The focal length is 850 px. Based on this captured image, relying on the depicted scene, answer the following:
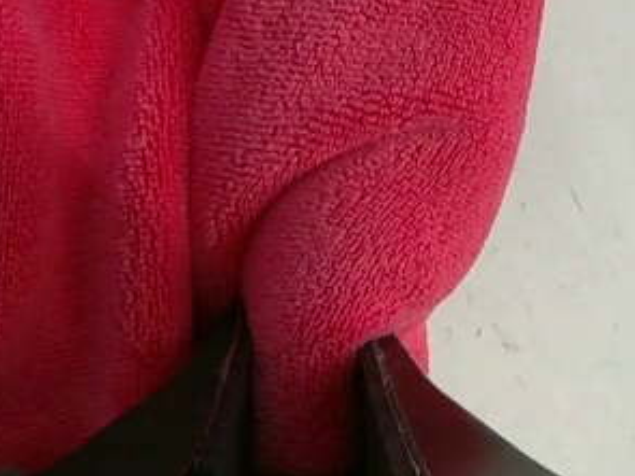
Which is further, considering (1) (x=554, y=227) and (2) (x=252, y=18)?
(1) (x=554, y=227)

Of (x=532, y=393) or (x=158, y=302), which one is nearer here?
(x=158, y=302)

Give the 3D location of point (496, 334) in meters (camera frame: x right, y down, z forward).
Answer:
(0.051, 0.028, 0.243)

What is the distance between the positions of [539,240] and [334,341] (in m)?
0.15

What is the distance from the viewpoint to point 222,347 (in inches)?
4.87

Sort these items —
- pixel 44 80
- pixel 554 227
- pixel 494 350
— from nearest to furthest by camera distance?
pixel 44 80 < pixel 494 350 < pixel 554 227

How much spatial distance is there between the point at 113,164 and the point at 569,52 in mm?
188

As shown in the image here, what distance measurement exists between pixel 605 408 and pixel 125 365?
0.21 meters

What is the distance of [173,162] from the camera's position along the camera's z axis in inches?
5.10

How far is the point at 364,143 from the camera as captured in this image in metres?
0.13

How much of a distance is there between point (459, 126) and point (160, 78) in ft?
0.15

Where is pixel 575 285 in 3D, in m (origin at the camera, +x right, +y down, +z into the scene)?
(0.084, 0.015, 0.276)

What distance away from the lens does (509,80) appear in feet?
0.44

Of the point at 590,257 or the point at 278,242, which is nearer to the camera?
the point at 278,242

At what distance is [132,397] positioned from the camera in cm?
12.9

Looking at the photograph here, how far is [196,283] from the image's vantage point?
0.13 metres

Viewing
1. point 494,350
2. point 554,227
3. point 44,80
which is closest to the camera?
point 44,80

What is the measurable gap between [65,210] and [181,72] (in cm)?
2.8

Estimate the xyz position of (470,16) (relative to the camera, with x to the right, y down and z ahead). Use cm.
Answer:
(2.3, -3.4, 12.8)

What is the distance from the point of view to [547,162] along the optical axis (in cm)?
26.3

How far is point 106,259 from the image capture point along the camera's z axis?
0.419 ft

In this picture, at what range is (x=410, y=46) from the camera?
0.415ft

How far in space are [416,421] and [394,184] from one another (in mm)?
43
